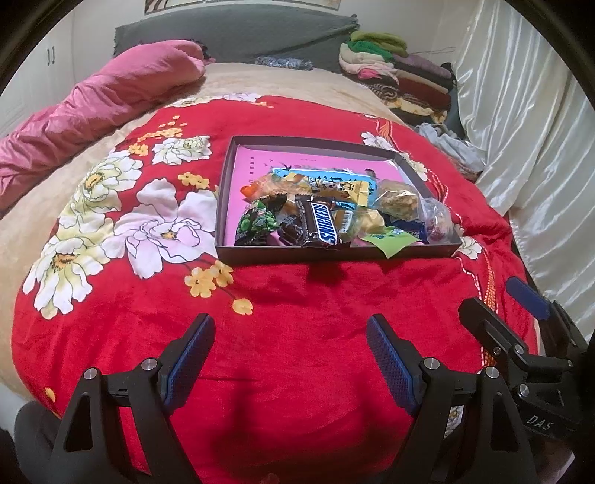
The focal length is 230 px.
**please estimate depth for pixel column 238, row 206
Roughly is fine. Write numbers in words.**
two hundred sixty-two millimetres

**please estimate depth for pixel column 254, row 431
Roughly is fine. Write numbers in words.**
one hundred thirty-four millimetres

**please estimate depth for pixel column 300, row 340
Roughly is fine. Write numbers in words.**
one hundred eighty-six millimetres

**please estimate depth for pixel column 306, row 77
Roughly is fine. Write numbers in words.**
nine hundred eighty-six millimetres

**please estimate depth for pixel column 356, row 66
Roughly is fine. Write numbers in words.**
one thousand two hundred eight millimetres

**please estimate depth for pixel column 150, row 135
Roughly is fine. Write numbers in words.**
three hundred forty-one millimetres

**How far back from the lens is pixel column 225, row 448? Roughly is fine. Write numbers in words.**
one hundred twenty-one millimetres

